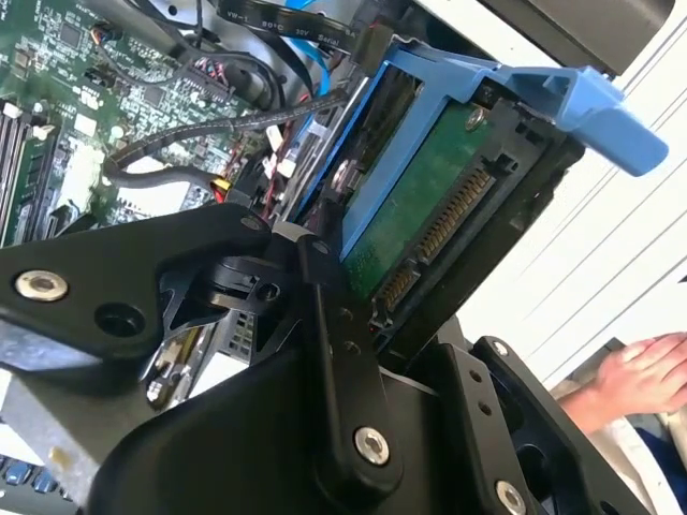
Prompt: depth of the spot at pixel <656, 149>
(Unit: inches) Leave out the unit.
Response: 2.9

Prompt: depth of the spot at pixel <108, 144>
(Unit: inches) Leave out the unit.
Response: 12.3

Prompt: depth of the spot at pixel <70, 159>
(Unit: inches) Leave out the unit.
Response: 12.5

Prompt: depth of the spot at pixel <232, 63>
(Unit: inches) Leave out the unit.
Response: 11.0

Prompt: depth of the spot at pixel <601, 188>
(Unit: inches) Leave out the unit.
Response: 13.5

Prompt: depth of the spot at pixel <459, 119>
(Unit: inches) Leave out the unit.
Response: 4.1

